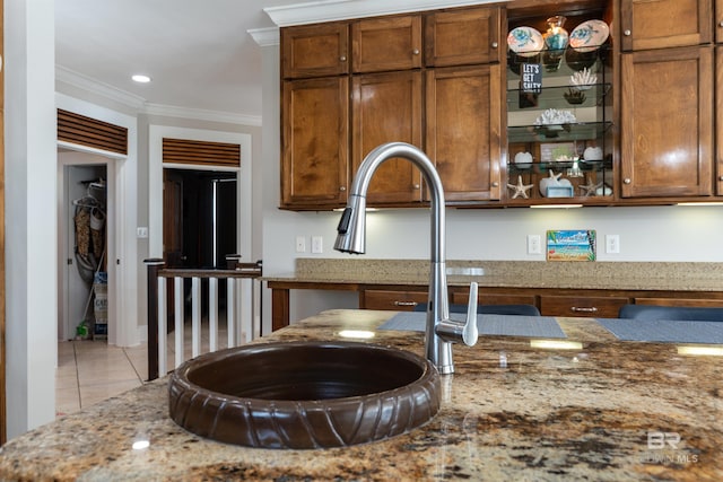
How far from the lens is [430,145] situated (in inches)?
123

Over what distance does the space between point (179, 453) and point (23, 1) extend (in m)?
2.04

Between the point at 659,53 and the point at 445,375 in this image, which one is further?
the point at 659,53

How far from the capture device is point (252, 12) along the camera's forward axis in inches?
131

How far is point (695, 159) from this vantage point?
9.15ft

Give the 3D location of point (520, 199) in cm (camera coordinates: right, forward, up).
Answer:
(94, 304, 25)

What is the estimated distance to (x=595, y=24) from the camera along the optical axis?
9.95 ft

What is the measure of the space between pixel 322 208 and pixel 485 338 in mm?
2279

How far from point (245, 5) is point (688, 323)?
2.96 meters

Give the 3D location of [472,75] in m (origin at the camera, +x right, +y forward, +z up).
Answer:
(0.67, 3.07, 0.99)

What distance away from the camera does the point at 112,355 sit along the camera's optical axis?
4.81m

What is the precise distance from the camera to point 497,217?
3.34 metres

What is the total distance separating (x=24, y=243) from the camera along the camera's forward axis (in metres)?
1.88

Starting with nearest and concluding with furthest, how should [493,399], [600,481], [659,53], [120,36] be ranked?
[600,481] → [493,399] → [659,53] → [120,36]

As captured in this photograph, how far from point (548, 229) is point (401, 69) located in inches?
53.8

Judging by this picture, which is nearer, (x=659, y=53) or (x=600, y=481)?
(x=600, y=481)

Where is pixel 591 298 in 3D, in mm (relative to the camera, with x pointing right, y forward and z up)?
(1211, 2699, -303)

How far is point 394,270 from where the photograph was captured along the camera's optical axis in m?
3.48

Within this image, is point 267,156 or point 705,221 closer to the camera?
point 705,221

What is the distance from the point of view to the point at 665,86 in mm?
2822

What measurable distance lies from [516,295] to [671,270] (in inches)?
42.1

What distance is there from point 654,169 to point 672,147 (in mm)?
150

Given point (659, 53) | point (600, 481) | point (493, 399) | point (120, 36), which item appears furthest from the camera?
point (120, 36)
